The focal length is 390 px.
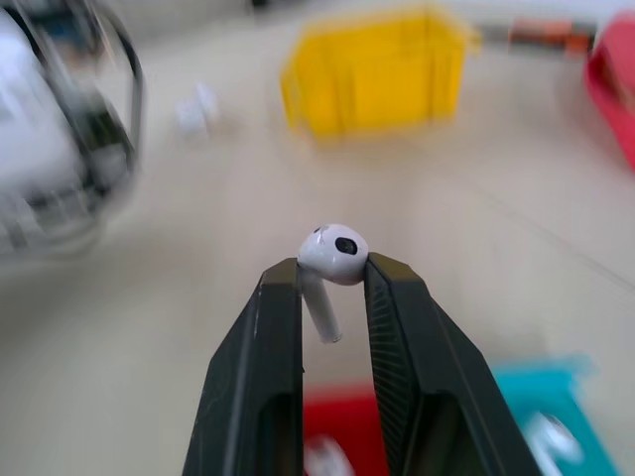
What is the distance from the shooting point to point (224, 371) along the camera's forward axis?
0.205ft

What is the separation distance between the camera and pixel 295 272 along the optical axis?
0.084 m

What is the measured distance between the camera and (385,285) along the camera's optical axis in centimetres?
7.6

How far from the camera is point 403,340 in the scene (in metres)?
0.064

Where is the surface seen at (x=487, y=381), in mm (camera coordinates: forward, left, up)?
(60, -27, -22)

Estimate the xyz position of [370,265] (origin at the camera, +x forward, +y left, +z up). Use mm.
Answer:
(87, -13, -6)

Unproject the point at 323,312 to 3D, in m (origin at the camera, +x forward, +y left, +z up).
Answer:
(0.110, -0.003, -0.021)

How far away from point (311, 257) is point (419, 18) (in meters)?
0.449

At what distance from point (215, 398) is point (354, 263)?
45mm

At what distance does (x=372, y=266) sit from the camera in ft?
0.281

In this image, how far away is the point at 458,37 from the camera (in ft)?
1.204

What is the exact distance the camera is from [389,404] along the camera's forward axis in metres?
0.068

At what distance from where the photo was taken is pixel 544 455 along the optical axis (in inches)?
6.44

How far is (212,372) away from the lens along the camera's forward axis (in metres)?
0.064
